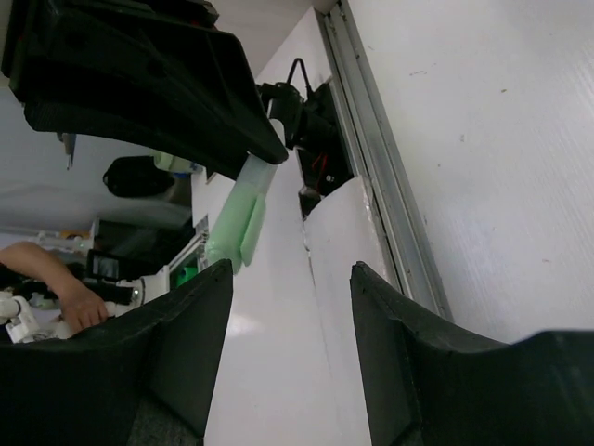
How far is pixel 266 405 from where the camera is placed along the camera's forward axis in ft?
2.110

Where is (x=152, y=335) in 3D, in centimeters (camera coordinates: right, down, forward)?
(-3.1, 2.4, 7.4)

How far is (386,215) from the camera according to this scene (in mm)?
504

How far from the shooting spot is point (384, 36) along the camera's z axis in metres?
0.552

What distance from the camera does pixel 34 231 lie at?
9.023ft

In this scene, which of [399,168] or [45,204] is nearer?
[399,168]

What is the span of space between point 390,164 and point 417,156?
44 mm

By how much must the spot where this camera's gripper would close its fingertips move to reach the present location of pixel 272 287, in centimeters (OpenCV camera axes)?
(-5.5, 10.6, 53.3)

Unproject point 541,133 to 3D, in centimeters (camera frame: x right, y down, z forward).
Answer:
(23.4, -8.6, 35.7)

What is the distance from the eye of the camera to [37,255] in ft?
2.827

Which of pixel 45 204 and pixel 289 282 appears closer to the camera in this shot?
pixel 289 282

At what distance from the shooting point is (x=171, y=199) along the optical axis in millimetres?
2895

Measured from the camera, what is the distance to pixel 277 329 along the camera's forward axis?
0.652 meters

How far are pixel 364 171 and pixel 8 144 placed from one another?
266.5cm

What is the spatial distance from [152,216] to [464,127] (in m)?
2.959

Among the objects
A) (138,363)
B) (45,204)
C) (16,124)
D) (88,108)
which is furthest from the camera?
(45,204)

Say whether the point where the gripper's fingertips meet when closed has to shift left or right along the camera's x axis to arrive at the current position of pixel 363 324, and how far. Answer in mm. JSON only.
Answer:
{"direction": "right", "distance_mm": 25}

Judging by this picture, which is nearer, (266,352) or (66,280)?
(266,352)

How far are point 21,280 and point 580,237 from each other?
1083 millimetres

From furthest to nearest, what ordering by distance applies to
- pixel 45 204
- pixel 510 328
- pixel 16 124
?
pixel 45 204
pixel 16 124
pixel 510 328

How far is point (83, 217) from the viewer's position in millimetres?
2845

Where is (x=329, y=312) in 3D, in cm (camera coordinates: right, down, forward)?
(3.7, 13.9, 55.2)

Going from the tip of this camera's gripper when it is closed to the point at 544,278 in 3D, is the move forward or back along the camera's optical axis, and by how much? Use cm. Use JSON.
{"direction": "forward", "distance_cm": 18.7}

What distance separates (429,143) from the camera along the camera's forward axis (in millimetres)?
461

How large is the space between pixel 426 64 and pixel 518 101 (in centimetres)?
14.6

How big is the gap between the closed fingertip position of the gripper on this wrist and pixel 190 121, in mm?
114

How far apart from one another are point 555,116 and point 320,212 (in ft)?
1.119
